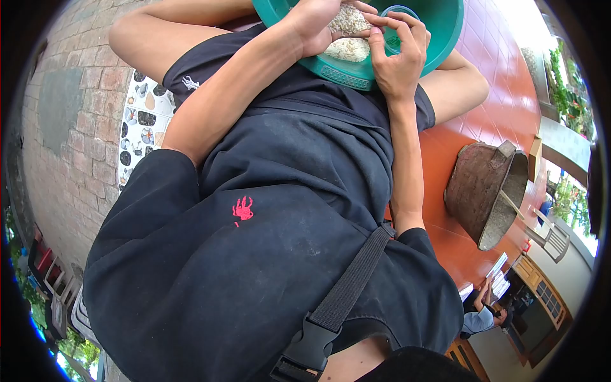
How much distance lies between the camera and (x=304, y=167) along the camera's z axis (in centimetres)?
22.3

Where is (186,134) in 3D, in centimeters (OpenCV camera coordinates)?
(-15.3, -7.3, 21.5)

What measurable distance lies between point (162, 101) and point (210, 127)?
1.346ft

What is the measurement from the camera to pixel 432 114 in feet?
0.971

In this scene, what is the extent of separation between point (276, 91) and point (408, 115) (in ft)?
0.621

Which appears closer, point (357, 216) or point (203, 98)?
point (203, 98)

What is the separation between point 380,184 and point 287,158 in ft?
0.428

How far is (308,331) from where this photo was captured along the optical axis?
0.107 metres

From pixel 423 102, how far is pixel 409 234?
240mm

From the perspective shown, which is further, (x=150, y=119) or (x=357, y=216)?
(x=150, y=119)

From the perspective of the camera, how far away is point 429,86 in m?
0.271

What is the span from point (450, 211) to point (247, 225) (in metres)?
0.690

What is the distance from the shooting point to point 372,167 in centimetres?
24.1

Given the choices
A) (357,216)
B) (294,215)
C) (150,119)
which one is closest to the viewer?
(294,215)

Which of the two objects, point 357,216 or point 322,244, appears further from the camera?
point 357,216

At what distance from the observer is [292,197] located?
0.205 m

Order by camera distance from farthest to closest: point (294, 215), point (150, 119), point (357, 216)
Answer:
1. point (150, 119)
2. point (357, 216)
3. point (294, 215)

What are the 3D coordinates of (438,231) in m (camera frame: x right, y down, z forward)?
(0.540, 0.165, 0.633)

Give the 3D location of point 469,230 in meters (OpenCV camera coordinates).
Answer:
(0.516, 0.126, 0.433)

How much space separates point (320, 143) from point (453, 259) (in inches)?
45.66

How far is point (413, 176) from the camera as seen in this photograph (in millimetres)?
299

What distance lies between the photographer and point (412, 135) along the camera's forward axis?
0.855ft

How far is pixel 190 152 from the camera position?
233 millimetres
